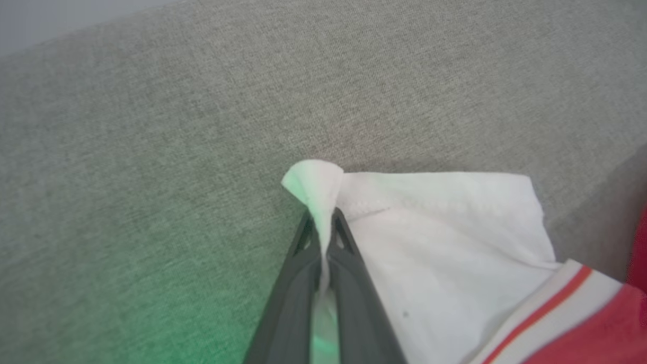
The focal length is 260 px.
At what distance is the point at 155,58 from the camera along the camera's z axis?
0.110m

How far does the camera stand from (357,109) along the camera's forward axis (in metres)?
0.132

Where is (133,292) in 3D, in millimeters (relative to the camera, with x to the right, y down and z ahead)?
(-75, 43, 103)

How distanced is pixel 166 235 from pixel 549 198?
0.194m

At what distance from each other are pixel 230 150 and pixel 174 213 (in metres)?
0.036

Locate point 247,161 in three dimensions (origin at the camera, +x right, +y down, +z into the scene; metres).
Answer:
(-0.035, -0.009, 0.119)

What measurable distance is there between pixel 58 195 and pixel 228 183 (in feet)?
0.226

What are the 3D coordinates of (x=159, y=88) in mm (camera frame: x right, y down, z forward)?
(-71, -41, 111)

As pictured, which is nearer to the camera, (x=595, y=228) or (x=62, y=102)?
(x=62, y=102)

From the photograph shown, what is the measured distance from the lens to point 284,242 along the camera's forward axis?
0.115 metres

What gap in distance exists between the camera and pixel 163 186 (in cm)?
11.2

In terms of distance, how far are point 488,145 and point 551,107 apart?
0.059 meters

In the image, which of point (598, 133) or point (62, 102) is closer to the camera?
point (62, 102)

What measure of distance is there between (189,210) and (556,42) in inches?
9.88

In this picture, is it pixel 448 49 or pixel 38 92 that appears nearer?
pixel 38 92

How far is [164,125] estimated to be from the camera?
113 mm

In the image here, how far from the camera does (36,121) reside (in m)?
0.104

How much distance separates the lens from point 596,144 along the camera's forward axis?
154 millimetres

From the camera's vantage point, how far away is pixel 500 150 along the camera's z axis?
14.1 centimetres

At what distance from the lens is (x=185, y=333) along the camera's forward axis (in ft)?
0.347
